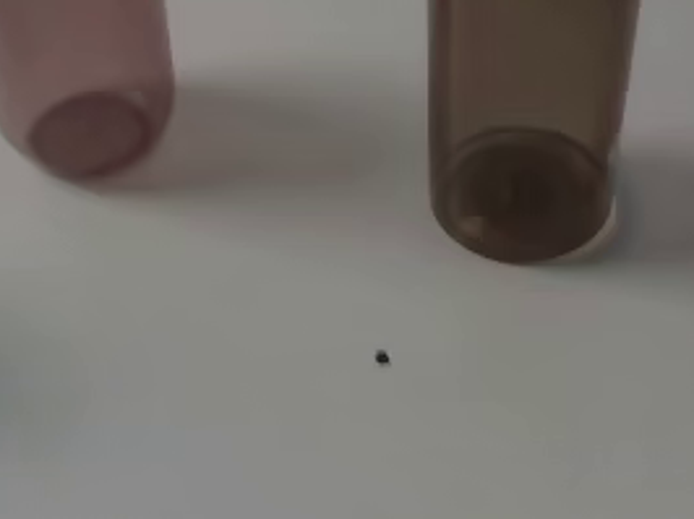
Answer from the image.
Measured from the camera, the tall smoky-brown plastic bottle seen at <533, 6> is 0.420 metres away.
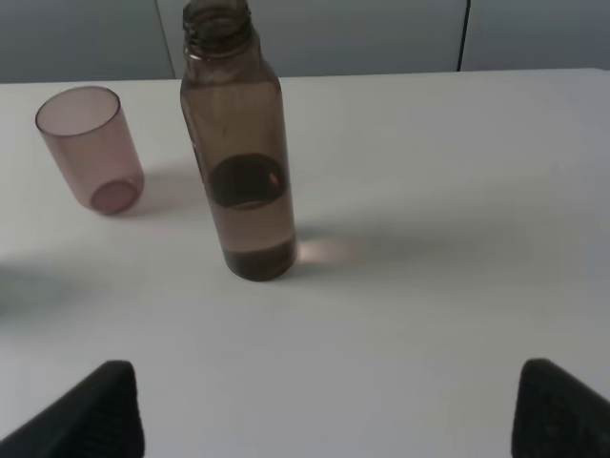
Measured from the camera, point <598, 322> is 0.405 metres away.
